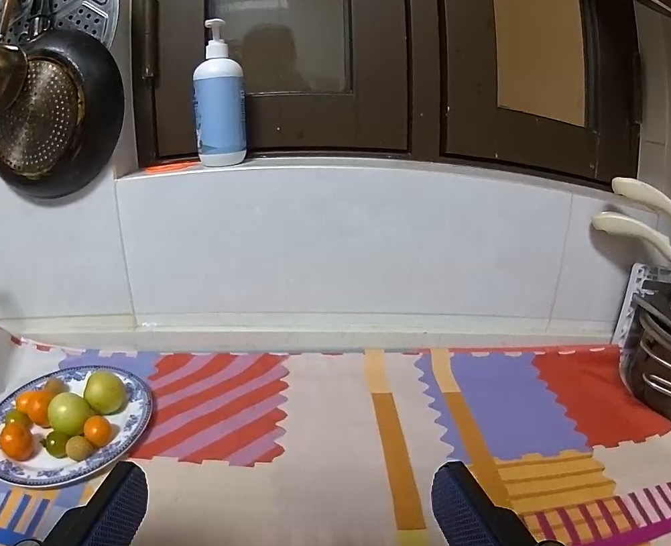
The distance from the camera to the patterned mat at x=338, y=491 is 32 cm.
Looking through the camera, the spot at x=373, y=194 is about 49 cm away.
The camera sees the spot at x=131, y=329 at a depth of 51 cm.
The distance from the camera to the spot at x=493, y=141 comes out to 53 cm.
Seen from the camera, the spot at x=536, y=167 lies at a depth of 55 cm.
A string stretched from the spot at x=373, y=194 to the patterned mat at x=338, y=491 would measure 33 cm.
In this image, the depth of the spot at x=435, y=369 is roughly 52 cm.
